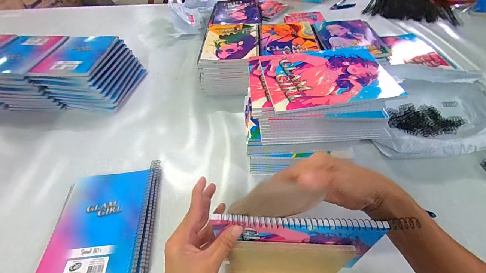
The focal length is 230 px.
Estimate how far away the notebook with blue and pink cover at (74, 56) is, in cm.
63.5
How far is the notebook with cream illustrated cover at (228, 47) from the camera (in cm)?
64.1
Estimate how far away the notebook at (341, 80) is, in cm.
38.4
